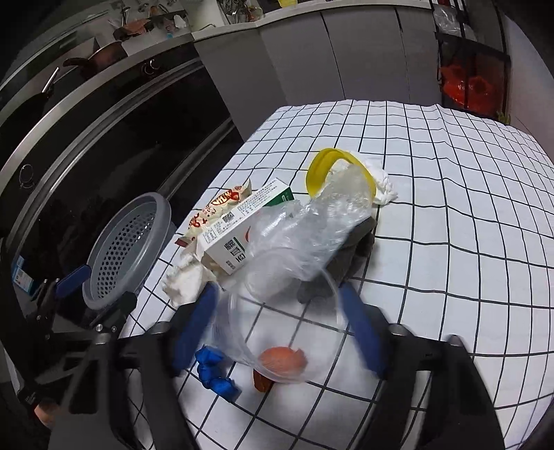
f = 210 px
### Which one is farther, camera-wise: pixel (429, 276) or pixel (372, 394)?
pixel (429, 276)

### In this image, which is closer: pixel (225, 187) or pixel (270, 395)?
pixel (270, 395)

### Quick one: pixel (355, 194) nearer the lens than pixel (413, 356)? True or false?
false

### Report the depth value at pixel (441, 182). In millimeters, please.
about 194 millimetres

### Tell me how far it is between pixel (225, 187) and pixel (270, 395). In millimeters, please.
about 290 millimetres

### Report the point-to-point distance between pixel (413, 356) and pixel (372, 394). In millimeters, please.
about 94 millimetres

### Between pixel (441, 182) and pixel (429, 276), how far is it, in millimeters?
about 128 millimetres

